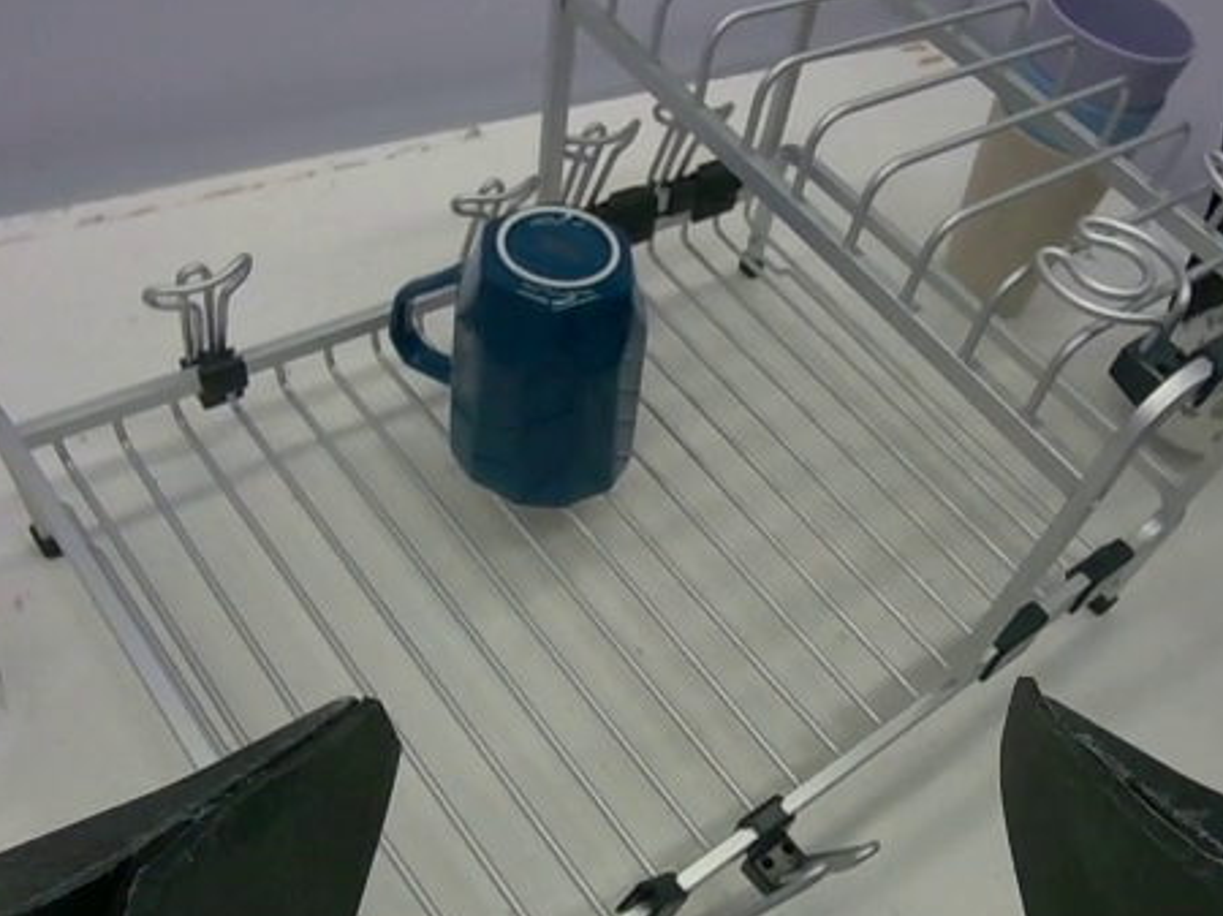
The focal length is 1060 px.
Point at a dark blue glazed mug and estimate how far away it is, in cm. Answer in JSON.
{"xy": [542, 373], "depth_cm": 41.0}
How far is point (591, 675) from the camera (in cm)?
48.1
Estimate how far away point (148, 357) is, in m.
0.529
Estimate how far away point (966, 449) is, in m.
0.610
